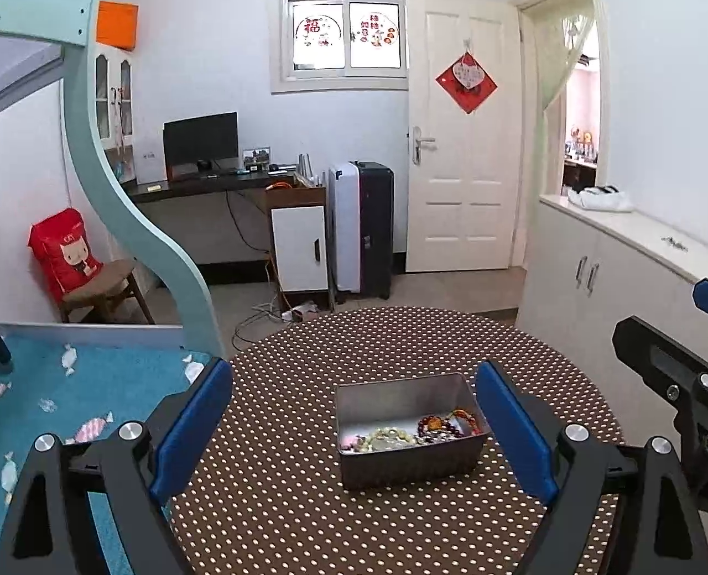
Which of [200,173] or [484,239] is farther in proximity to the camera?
[484,239]

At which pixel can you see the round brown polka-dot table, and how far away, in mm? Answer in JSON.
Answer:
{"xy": [298, 522], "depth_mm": 263}

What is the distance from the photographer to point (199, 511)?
26.1cm

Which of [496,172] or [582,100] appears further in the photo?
[582,100]

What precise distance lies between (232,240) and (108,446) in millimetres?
2388

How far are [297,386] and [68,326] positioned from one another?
3.267ft

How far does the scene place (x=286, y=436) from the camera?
364mm

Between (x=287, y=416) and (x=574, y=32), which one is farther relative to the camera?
(x=574, y=32)

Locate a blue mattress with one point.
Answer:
(22, 412)

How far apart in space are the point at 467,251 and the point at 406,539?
2.284 metres

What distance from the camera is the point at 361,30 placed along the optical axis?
5.979 ft

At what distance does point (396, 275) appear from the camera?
2.386 meters

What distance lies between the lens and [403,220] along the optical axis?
2.305 metres

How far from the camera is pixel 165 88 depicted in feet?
5.595

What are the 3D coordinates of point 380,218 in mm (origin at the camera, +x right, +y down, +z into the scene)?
(144, -379, 1829)

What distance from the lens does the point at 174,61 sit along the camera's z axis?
1635 millimetres

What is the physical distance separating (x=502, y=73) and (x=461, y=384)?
2.256m

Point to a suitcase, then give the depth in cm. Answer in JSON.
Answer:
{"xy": [366, 228], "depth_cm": 184.7}

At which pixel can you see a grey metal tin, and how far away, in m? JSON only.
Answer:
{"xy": [409, 467], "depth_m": 0.286}

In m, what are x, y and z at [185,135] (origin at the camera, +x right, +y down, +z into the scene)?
(-1.080, -0.955, 1.820)

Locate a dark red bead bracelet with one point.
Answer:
(442, 425)

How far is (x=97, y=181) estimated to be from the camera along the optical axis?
0.658m
